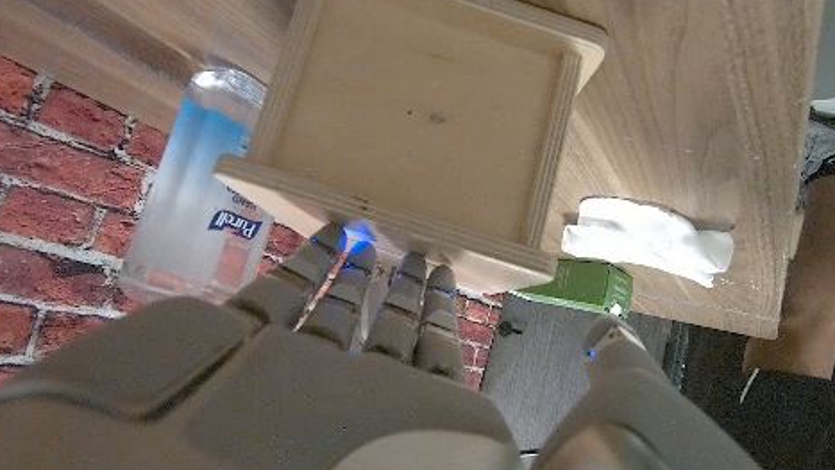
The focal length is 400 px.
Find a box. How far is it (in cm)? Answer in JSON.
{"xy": [428, 100], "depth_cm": 15.3}
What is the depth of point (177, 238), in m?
0.30
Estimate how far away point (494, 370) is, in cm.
250.0
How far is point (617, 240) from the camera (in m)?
0.40
